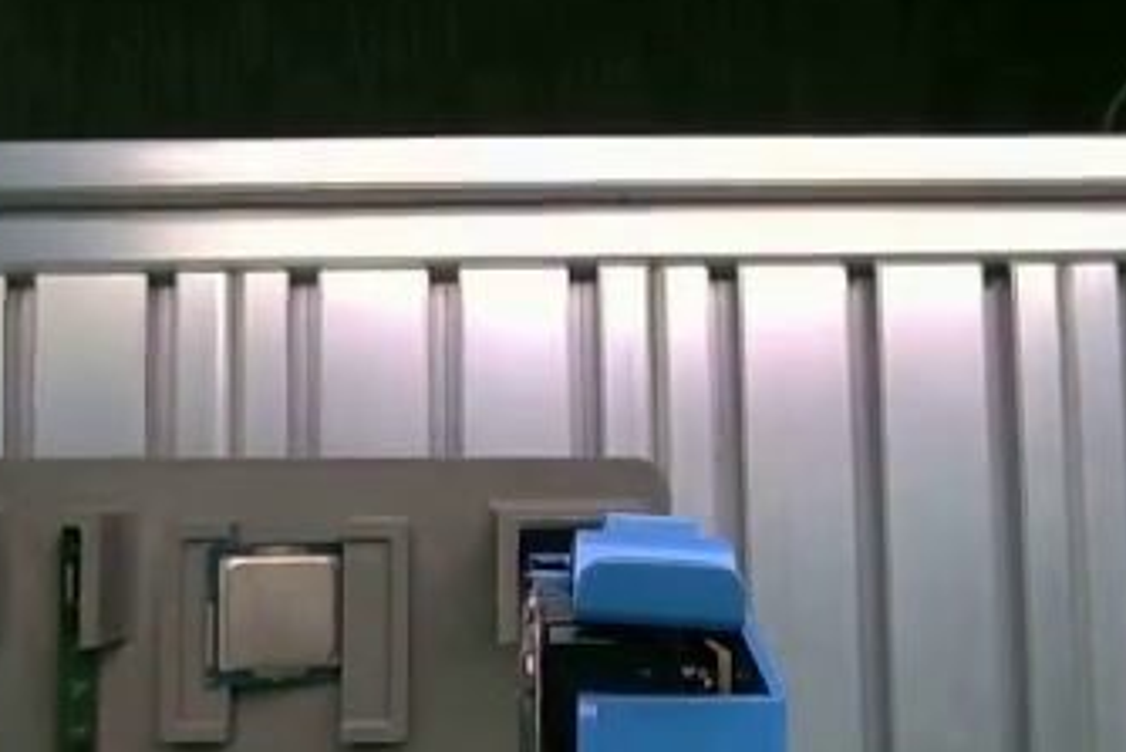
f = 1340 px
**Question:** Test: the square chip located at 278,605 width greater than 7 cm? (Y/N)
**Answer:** N.

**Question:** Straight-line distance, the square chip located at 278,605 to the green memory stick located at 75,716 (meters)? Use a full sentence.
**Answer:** The direct distance between the square chip located at 278,605 and the green memory stick located at 75,716 works out to 0.058 m.

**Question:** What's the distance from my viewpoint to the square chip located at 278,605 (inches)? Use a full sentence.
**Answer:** The range from the camera to the square chip located at 278,605 is 13.9 in.

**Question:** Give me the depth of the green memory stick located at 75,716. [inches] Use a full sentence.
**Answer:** The distance between the lens and the green memory stick located at 75,716 is 13.4 in.

